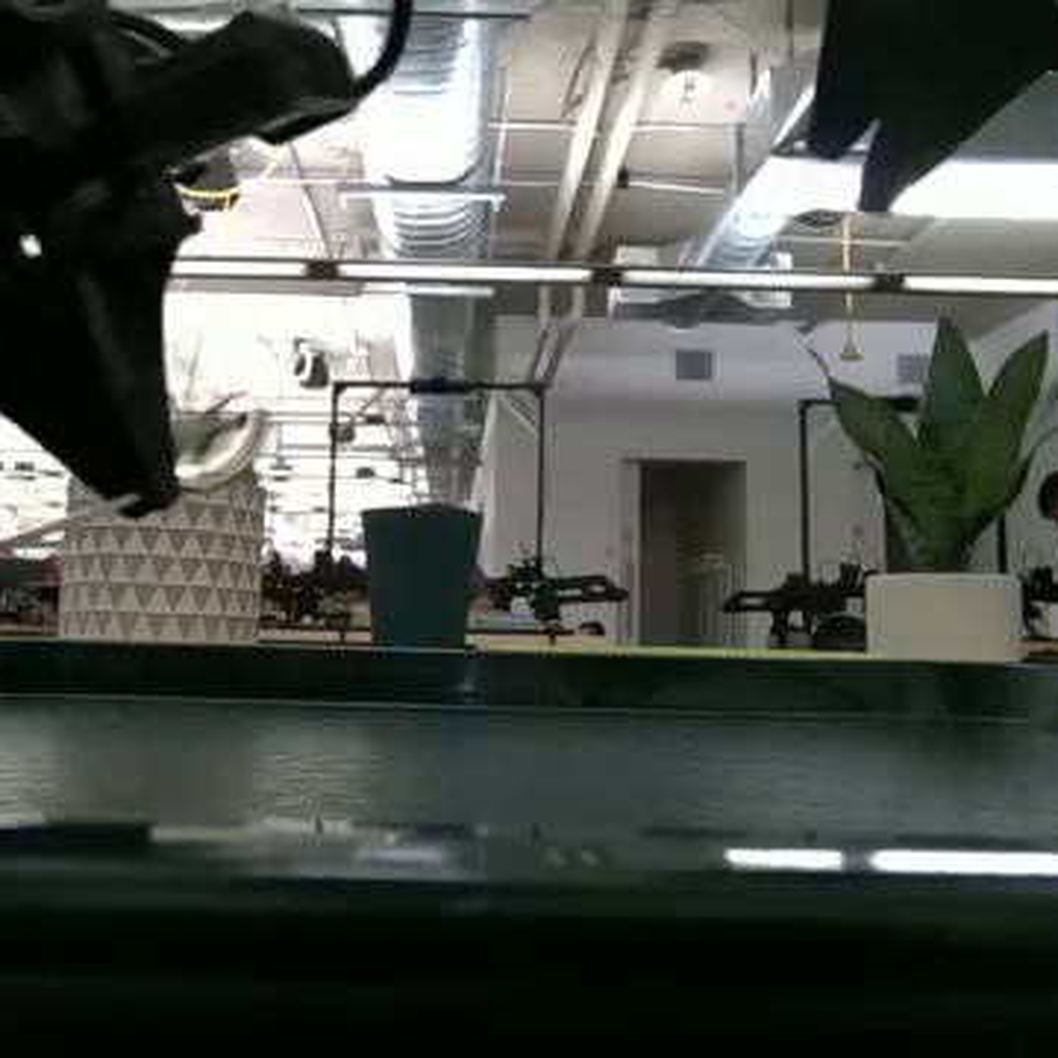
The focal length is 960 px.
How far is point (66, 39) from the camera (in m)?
0.251
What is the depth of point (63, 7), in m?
0.249
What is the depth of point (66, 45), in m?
0.251
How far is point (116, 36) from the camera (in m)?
0.271
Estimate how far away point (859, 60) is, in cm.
27.2
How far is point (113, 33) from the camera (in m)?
0.271
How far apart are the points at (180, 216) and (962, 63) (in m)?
0.259
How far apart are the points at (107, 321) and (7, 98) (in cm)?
5.5
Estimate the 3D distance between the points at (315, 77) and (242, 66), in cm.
2.0
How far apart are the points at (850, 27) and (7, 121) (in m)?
0.227
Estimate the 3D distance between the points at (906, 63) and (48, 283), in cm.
23.8
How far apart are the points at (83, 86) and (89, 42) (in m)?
0.011
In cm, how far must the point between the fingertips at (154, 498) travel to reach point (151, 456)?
1.5
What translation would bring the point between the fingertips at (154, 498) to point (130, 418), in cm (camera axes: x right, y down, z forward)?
0.0, -2.0, -2.0
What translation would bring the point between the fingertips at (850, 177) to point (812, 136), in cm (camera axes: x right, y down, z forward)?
-2.1, -0.4, -2.2
